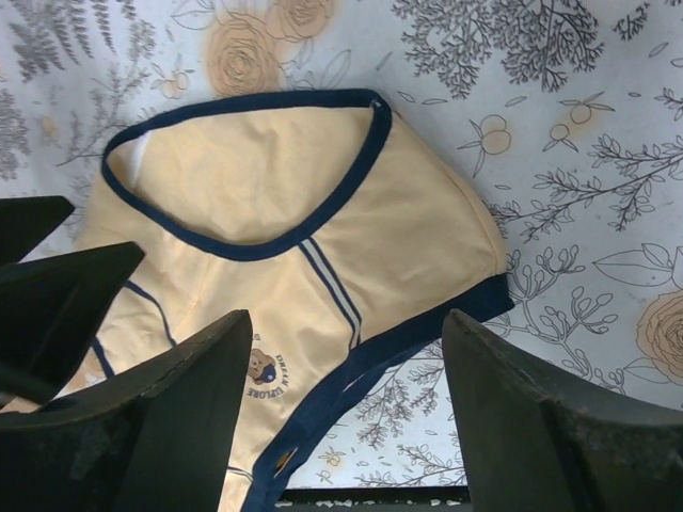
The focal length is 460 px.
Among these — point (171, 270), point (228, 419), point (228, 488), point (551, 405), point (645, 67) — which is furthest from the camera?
point (228, 488)

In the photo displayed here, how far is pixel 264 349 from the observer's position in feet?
0.862

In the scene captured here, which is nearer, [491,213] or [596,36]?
[596,36]

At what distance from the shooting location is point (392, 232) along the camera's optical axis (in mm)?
206

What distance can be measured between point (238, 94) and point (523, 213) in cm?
14.1

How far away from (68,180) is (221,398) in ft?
0.798

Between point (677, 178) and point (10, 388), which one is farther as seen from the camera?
point (10, 388)

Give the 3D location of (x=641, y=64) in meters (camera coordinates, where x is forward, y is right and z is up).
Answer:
(0.151, 0.100, 0.064)

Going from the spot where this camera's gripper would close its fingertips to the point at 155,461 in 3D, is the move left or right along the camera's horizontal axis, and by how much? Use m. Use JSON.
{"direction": "left", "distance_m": 0.033}

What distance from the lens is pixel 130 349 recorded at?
0.316 meters

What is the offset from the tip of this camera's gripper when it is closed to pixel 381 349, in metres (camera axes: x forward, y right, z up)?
(0.065, 0.018, -0.023)

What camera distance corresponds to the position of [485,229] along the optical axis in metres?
0.185

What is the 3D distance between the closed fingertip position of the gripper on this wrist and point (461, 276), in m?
0.070

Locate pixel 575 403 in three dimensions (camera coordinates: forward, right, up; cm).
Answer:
(7.2, 3.7, -2.3)

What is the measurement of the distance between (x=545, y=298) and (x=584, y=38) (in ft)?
0.317

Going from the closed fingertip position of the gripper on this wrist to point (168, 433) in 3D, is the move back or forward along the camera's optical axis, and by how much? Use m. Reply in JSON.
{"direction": "back", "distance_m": 0.066}

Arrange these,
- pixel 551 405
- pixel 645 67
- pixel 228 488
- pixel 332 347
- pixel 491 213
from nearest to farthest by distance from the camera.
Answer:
pixel 551 405 → pixel 645 67 → pixel 491 213 → pixel 332 347 → pixel 228 488

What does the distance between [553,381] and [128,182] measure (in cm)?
25.1

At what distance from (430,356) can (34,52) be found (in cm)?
28.3

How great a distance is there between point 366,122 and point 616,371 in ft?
0.477

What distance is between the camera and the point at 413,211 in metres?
0.197

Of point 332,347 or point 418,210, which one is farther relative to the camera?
point 332,347

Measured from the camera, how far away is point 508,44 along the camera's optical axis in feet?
0.545

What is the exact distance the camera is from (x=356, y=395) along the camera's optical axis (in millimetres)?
235

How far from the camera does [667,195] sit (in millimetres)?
159

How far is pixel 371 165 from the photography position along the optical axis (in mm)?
194

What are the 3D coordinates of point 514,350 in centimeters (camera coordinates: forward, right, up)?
(10.4, 4.0, -2.2)
